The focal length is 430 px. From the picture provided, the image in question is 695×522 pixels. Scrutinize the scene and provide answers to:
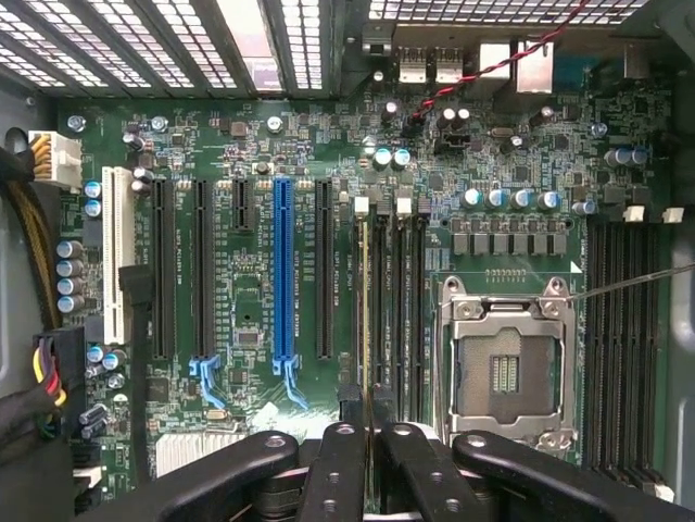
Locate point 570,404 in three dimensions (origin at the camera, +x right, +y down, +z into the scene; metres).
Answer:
(0.121, 0.074, 0.228)

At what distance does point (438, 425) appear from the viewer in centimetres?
22.5

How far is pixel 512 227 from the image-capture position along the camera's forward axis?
0.737 ft

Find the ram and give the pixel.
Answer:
[363, 294]

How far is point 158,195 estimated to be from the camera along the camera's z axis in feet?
0.693

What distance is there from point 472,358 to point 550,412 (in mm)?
52

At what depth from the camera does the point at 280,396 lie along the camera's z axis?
0.224 meters

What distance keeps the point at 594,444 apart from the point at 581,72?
0.647 ft

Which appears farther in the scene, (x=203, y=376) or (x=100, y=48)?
(x=203, y=376)

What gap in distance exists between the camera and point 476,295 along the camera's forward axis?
0.738 feet

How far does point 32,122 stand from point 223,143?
3.60 inches

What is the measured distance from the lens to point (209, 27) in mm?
151

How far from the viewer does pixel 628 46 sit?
7.92 inches

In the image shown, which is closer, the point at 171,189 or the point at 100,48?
the point at 100,48

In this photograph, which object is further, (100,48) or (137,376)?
(137,376)

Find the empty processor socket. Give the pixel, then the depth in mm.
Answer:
(508, 363), 226 mm

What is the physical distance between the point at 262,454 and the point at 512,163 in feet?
0.637

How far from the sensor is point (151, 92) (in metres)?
0.210

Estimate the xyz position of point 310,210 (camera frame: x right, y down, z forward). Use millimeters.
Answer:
(-19, -29, 223)
